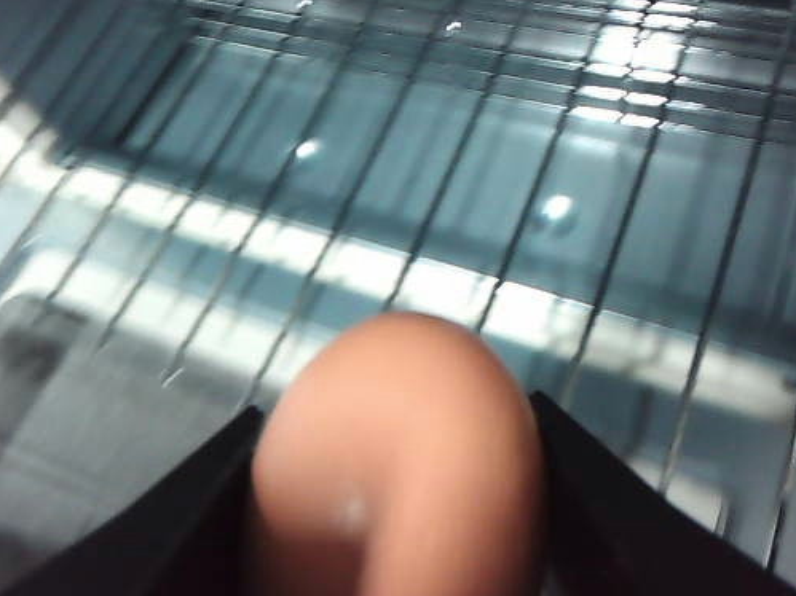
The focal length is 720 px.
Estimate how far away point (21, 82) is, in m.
0.261
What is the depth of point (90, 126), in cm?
28.9
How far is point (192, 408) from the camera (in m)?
0.260
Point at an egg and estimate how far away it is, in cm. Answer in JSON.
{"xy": [398, 499], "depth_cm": 8.6}
